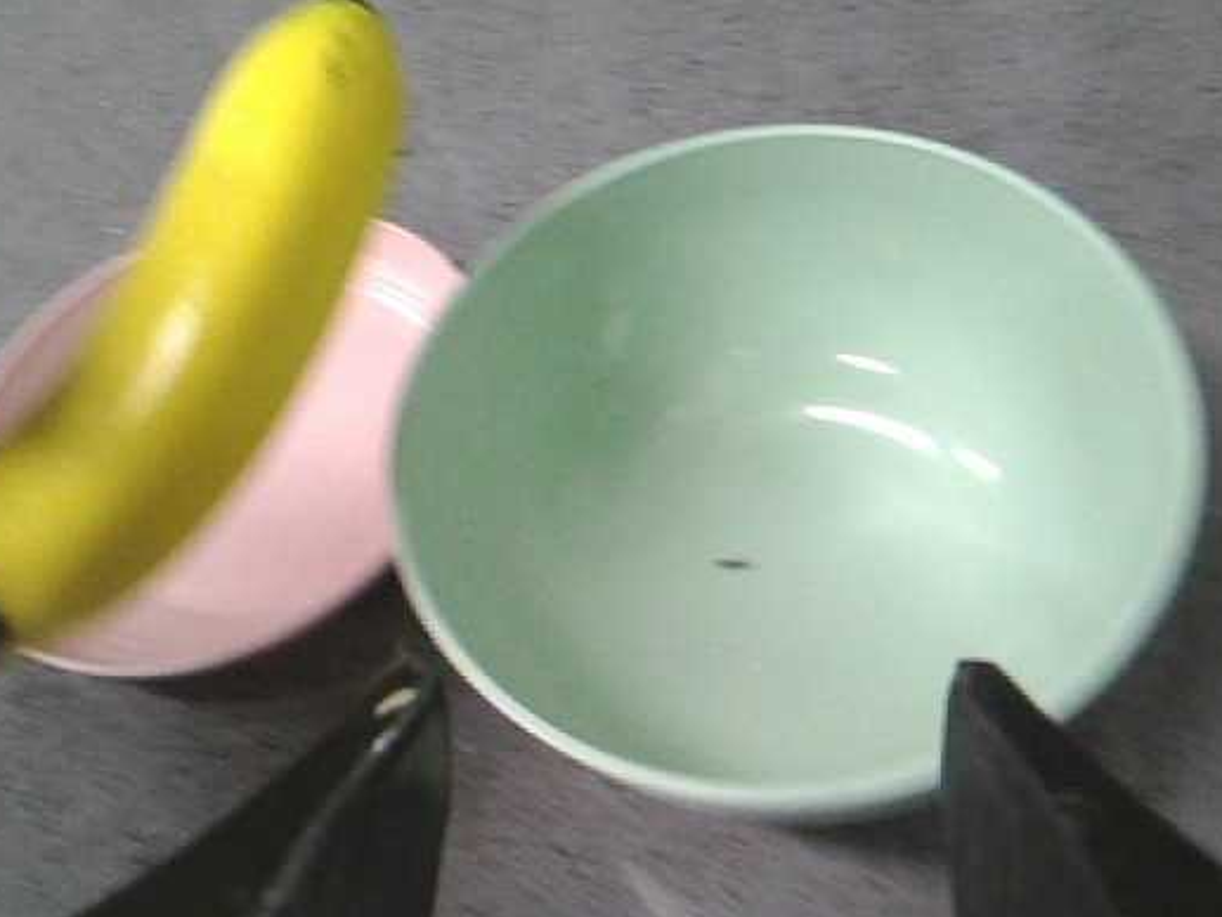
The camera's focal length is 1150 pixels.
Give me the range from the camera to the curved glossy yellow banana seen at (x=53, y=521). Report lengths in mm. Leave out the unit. 208
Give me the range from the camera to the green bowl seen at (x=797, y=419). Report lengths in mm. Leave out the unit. 375
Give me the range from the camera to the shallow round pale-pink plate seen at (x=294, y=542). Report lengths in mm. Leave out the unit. 393
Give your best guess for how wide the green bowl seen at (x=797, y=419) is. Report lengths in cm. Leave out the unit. 19.7
